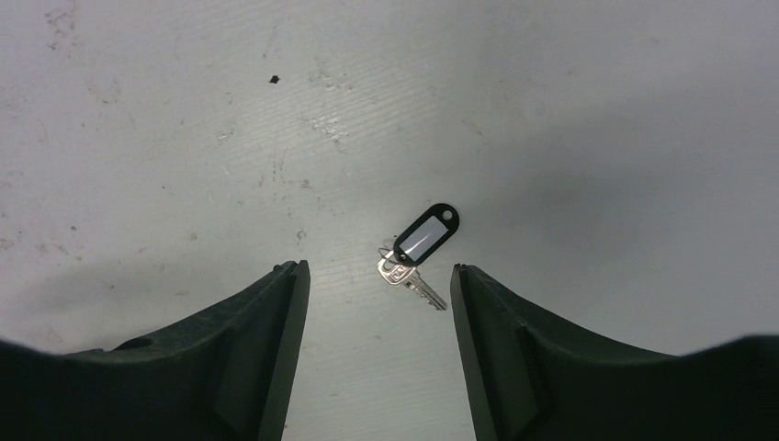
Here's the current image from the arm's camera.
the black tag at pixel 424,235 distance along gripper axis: 7.3 cm
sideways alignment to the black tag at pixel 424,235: Right 2.7 cm
